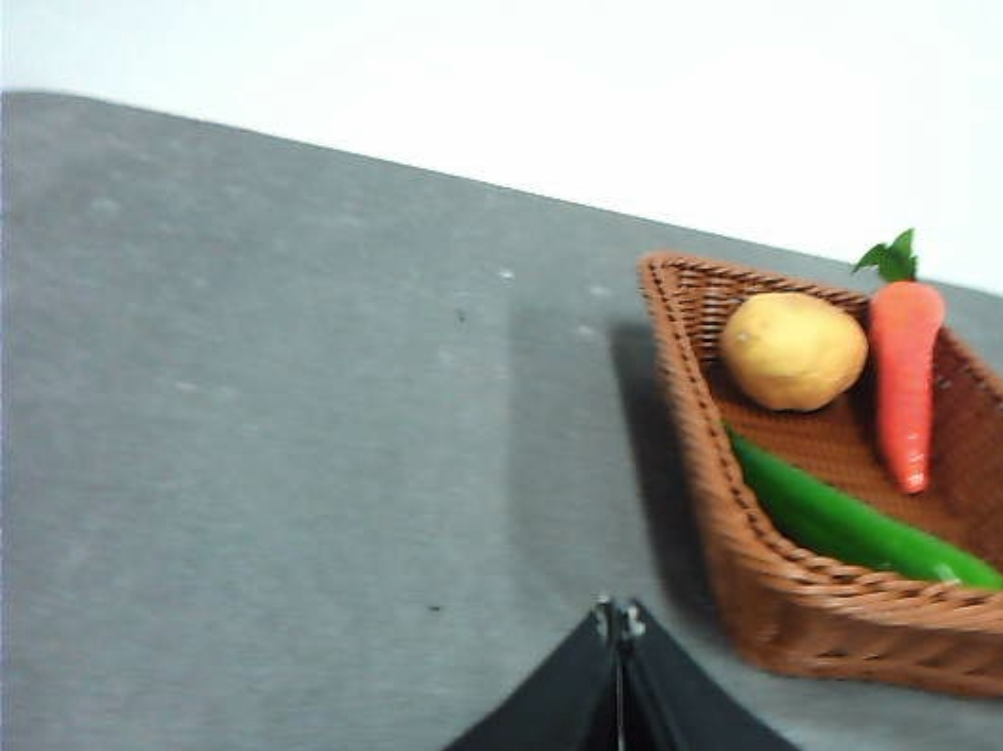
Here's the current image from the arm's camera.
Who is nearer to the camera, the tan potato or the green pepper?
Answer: The green pepper.
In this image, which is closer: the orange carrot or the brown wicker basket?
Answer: The brown wicker basket.
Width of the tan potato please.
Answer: Roughly 7.7cm.
